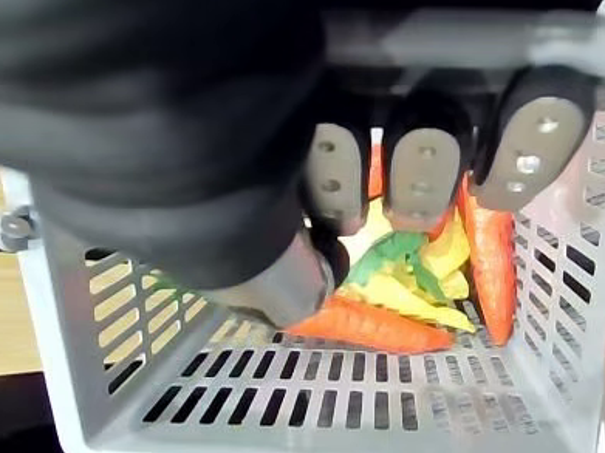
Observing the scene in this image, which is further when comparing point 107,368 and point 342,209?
point 107,368

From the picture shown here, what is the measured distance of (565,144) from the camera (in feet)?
0.27

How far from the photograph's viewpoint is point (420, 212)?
4.00 inches

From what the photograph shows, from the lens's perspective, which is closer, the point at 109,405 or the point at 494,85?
the point at 494,85

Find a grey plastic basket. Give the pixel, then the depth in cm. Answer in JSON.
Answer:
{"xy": [317, 404], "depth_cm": 28.3}

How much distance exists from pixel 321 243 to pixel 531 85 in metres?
0.06

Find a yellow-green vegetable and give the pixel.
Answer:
(404,289)

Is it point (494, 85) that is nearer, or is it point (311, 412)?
point (494, 85)

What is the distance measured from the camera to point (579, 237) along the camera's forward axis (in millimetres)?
239

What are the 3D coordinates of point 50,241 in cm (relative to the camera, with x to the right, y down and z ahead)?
(-11.3, 0.7, 22.0)

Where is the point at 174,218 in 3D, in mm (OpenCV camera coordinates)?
(-17, -1, 65)

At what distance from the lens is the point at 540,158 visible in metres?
0.09

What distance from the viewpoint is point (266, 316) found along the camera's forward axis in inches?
4.01

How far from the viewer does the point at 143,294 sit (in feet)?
0.95

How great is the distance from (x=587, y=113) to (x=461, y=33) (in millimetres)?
25

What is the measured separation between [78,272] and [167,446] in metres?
0.10

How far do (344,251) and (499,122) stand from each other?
0.174 ft

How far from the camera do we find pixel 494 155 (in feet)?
0.29

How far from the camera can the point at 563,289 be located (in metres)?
0.26
